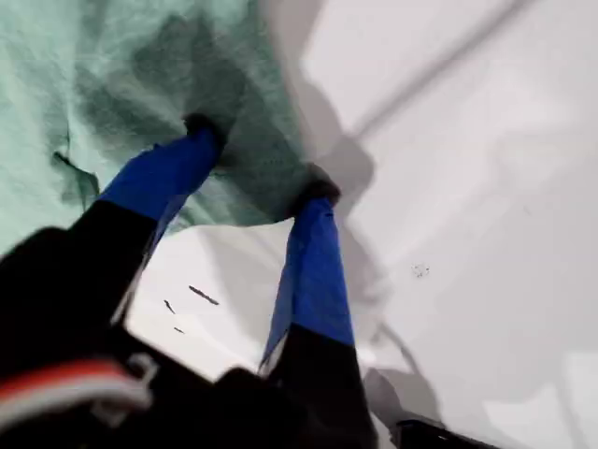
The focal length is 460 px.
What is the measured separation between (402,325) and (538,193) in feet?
0.29

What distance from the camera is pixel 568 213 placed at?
16.2 cm

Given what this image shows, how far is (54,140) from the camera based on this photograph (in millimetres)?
199

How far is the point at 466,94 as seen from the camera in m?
0.14

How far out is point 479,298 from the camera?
0.20 metres

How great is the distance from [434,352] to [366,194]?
0.310 feet

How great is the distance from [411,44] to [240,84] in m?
0.06

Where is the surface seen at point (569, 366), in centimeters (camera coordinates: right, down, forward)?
(12.1, 6.3, 20.6)

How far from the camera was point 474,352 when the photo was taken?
0.708ft

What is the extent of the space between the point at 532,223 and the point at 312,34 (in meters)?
0.10

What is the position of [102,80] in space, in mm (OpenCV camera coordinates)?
(-71, -53, 170)

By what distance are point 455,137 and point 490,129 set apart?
0.035 feet

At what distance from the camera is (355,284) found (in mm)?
209

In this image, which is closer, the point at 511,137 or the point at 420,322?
the point at 511,137

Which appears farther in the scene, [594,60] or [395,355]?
[395,355]

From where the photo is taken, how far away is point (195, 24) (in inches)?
5.83

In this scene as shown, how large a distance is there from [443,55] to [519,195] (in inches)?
2.26

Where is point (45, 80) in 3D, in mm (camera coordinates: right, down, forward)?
(-97, -56, 179)

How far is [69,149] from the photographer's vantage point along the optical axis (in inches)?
7.98

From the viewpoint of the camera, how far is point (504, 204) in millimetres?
166
